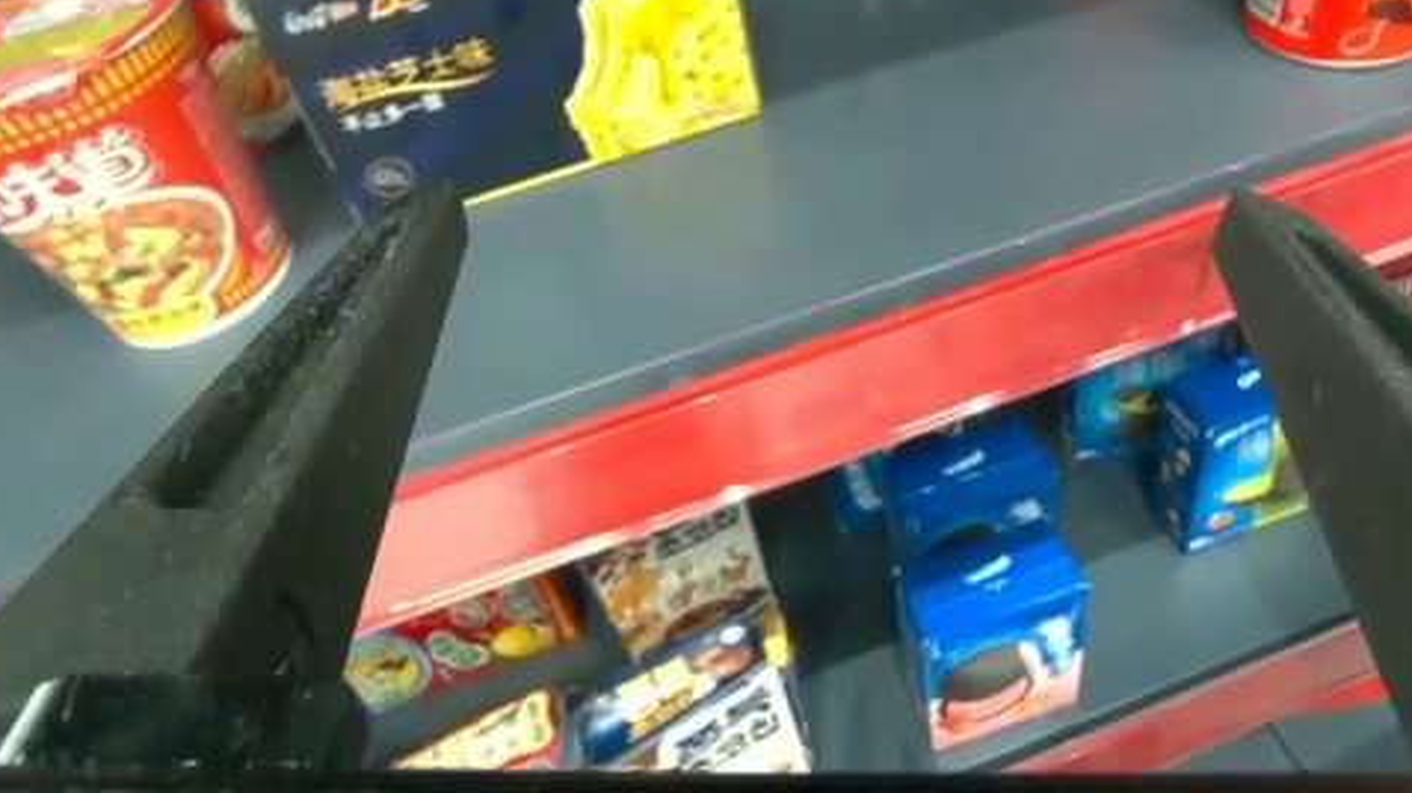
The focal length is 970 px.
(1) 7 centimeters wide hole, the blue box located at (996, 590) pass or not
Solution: no
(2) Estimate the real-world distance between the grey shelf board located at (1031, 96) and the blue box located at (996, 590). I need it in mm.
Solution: around 277 millimeters
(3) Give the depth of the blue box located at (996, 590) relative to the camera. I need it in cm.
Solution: around 51.6 centimeters
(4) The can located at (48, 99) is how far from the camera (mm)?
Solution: around 265 millimeters
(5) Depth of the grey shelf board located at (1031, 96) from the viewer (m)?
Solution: around 0.373 meters
